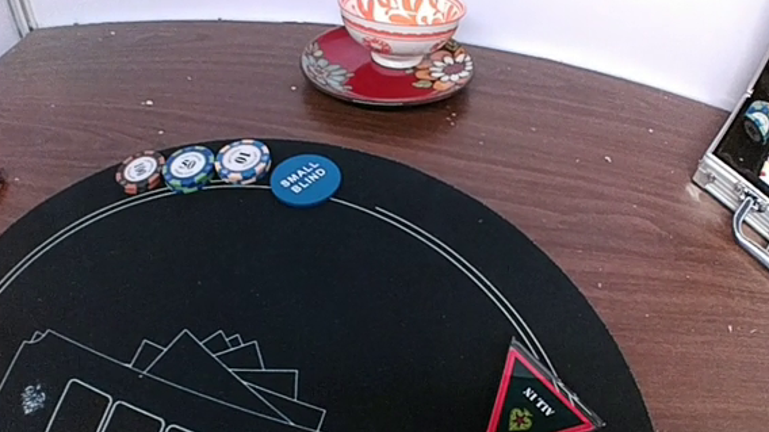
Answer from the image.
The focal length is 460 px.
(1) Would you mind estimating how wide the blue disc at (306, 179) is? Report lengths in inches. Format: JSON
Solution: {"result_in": 1.9}
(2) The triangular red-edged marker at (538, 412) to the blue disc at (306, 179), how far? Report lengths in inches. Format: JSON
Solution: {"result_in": 8.2}
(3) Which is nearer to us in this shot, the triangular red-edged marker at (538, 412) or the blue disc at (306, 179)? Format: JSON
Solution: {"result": "triangular red-edged marker"}
